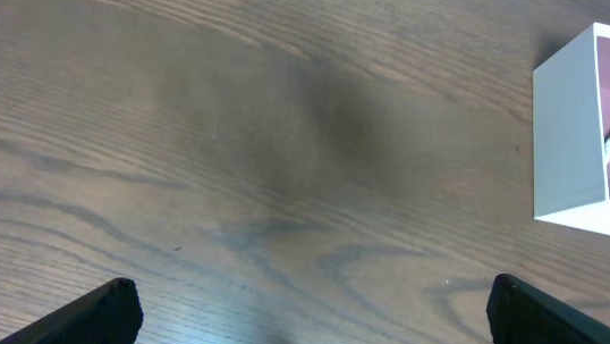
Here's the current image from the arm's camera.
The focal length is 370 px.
If the hand keeps moving straight where it points, how far until the fingertips are level with the box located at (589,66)? Answer in cm. A rough figure will do.
=> 29 cm
The gripper needs to line up with the box; what side-to-side move does that take? Answer in cm. A rough figure will do.
=> right 28 cm
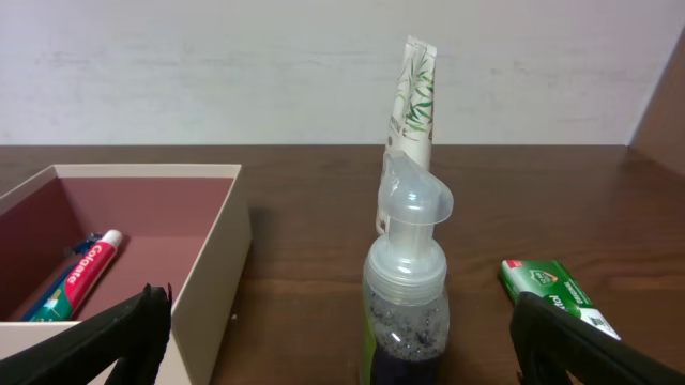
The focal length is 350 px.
If the hand keeps moving straight where it points, how far until the fingertips are level with the toothpaste located at (67,297)? Answer in cm. A rough figure will do.
=> 15 cm
The gripper needs to line up with the toothpaste located at (67,297); what side-to-side move does that take? Answer in cm. A rough figure will do.
=> left 23 cm
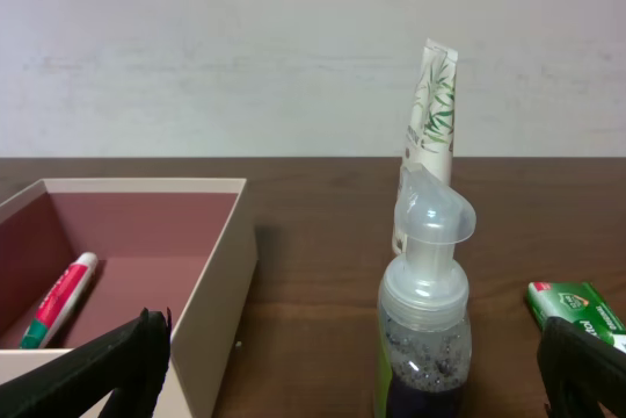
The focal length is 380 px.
If the hand keeps moving straight where it points, how far until the fingertips are level with the toothpaste located at (58,303)? Answer in cm. A rough figure will do.
=> 17 cm
The gripper needs to line up with the toothpaste located at (58,303); what side-to-side move does that take? Answer in cm. A rough figure will do.
=> left 24 cm
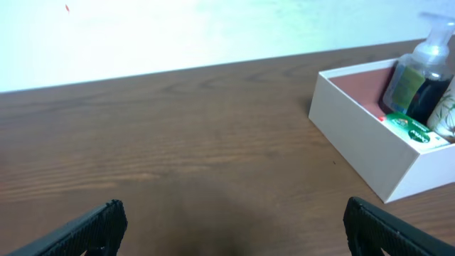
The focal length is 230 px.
If the hand keeps moving straight where it points, how far until the fingertips are level with the bottle located at (422,77)? Answer in cm. A rough figure will do.
=> 28 cm
The gripper needs to line up with the bottle located at (422,77); what side-to-side move does that take? Answer in cm. A rough figure will do.
=> right 29 cm
